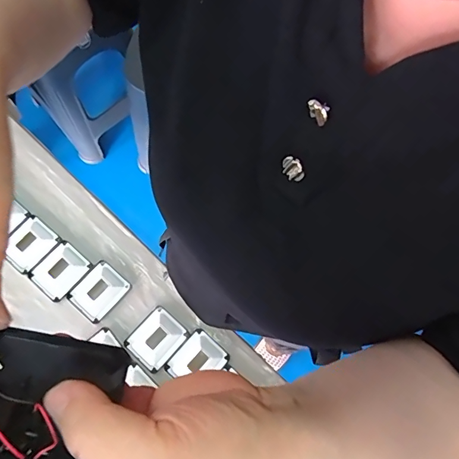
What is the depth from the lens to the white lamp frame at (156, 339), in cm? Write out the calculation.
Edges: (176, 320), (139, 360)
Actual size across the line of sight ≈ 8.2 cm
Size in the image = sqrt((176 - 139)^2 + (360 - 320)^2) = 54 px
Focal length ≈ 400 px
Distance = focal length * actual size / size in the image = 400 * 8.2 / 54 = 60.7 cm
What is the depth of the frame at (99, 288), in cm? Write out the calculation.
Edges: (117, 272), (79, 311)
Actual size across the line of sight ≈ 8.3 cm
Size in the image = sqrt((117 - 79)^2 + (311 - 272)^2) = 54 px
Distance = focal length * actual size / size in the image = 400 * 8.3 / 54 = 61.5 cm
